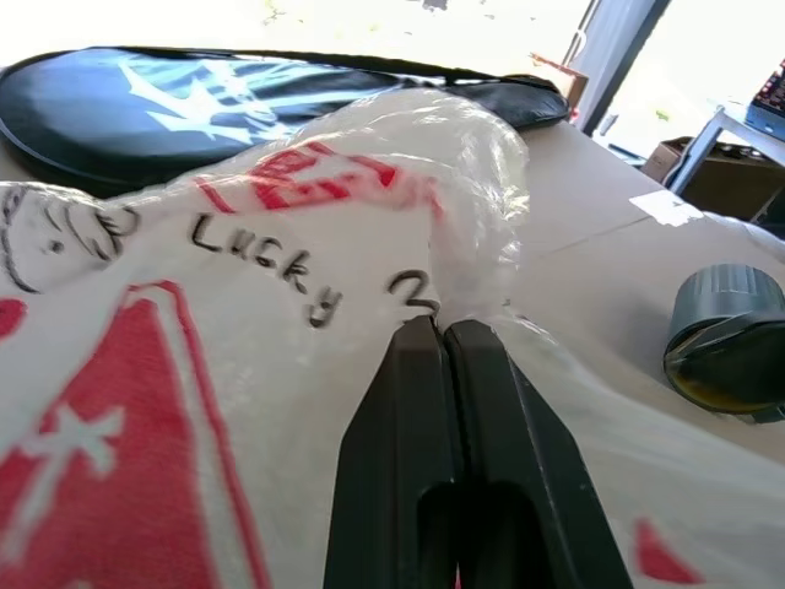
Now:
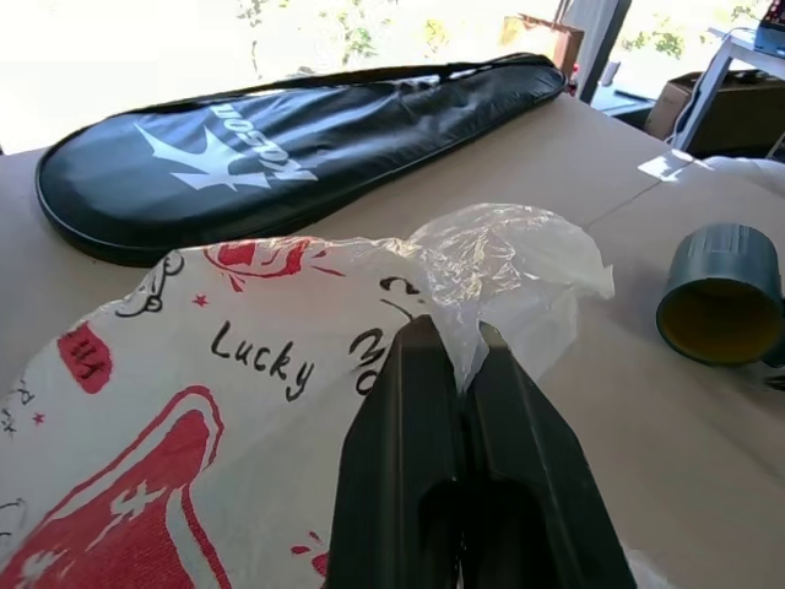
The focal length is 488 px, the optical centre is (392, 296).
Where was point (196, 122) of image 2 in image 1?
[185, 70]
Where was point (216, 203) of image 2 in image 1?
[190, 147]
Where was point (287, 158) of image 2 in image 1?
[275, 121]
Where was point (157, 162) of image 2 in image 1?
[133, 99]
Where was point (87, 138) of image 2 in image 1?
[61, 62]
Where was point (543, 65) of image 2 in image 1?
[549, 90]
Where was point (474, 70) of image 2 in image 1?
[480, 81]
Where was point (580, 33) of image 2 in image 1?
[585, 79]
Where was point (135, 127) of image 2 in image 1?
[117, 62]
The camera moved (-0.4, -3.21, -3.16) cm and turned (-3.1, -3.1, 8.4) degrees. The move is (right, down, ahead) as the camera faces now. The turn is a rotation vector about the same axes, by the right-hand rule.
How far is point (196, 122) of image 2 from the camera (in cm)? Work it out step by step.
Same point in image 1: (185, 70)
Lens distortion: small
With the camera's turn undone = (185, 70) rotated by (3.1, 3.1, -8.4) degrees = (178, 74)
Disparity in y = 74 - 122 = -48 px
Pixels from centre = 74 - 296 = -222 px
Depth = (focal length × move down - pixels from centre × move ahead) / disparity = (488 × (-3.21) - (-222) × (-3.16)) / (-48) = (-1566.48 - 701.52) / (-48) = -2268 / (-48) = 47.2 cm
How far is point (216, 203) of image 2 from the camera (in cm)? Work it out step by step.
Same point in image 1: (190, 147)
Lens distortion: small
With the camera's turn undone = (190, 147) rotated by (3.1, 3.1, -8.4) degrees = (196, 151)
Disparity in y = 151 - 203 = -52 px
Pixels from centre = 151 - 296 = -145 px
Depth = (focal length × move down - pixels from centre × move ahead) / disparity = (488 × (-3.21) - (-145) × (-3.16)) / (-52) = (-1566.48 - 458.2) / (-52) = -2024.68 / (-52) = 38.9 cm
